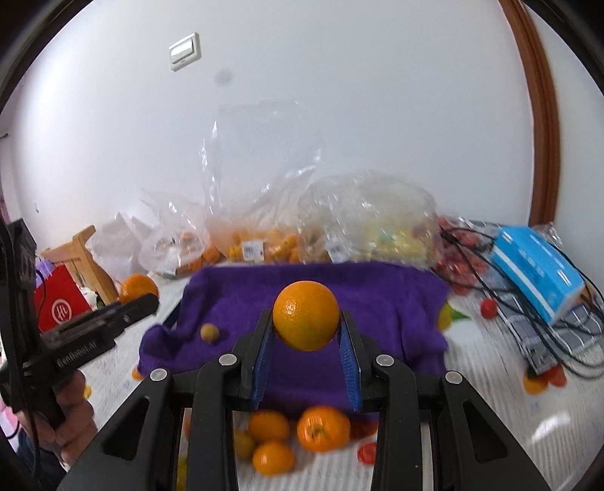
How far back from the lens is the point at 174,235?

Roughly 37.1 centimeters.

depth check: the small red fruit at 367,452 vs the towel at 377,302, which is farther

I think the towel.

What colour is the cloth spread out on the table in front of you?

The cloth is purple.

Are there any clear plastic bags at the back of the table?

Yes, there are clear plastic bags at the back of the table.

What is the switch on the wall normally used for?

It is normally used for turning lights on and off.

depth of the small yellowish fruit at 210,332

Maybe 26.8 centimeters.

